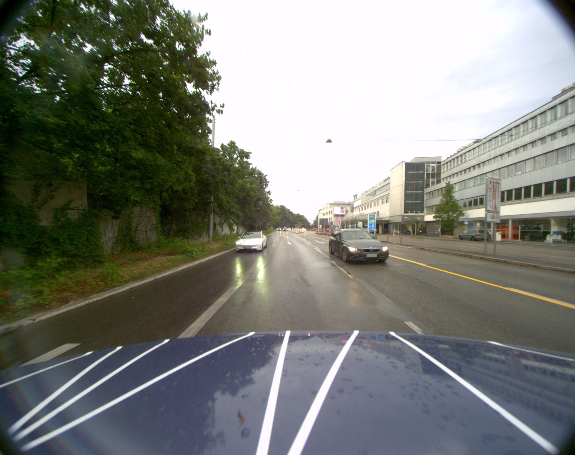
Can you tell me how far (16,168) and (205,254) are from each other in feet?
25.2

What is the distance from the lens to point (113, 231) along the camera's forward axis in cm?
1044

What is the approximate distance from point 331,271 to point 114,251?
1103cm

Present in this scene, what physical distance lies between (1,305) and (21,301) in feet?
1.11

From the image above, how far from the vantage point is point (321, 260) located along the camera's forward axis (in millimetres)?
10023

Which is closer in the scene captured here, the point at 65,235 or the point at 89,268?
the point at 65,235

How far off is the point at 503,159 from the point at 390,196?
90.5 feet

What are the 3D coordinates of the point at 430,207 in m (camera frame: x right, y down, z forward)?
(35.94, -5.61, 51.35)

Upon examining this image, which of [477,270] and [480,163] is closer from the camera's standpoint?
[477,270]

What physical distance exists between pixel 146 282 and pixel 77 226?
10.9 ft

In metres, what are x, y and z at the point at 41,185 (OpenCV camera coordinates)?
(-8.02, -1.43, 6.56)

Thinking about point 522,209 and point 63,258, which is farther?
point 522,209

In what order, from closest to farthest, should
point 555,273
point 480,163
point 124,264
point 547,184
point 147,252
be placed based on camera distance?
1. point 555,273
2. point 124,264
3. point 147,252
4. point 547,184
5. point 480,163

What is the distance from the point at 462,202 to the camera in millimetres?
44306

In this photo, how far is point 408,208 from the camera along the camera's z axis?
171ft

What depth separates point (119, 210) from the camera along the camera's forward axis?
9562mm

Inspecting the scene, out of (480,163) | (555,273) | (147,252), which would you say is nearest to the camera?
(555,273)

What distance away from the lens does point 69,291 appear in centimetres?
545

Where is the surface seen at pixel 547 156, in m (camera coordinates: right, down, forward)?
(32.10, -9.06, 25.00)

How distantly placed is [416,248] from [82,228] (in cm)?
1874

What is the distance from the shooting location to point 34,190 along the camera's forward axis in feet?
18.3

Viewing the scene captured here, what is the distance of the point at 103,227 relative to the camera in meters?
9.96

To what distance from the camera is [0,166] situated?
5.07 metres
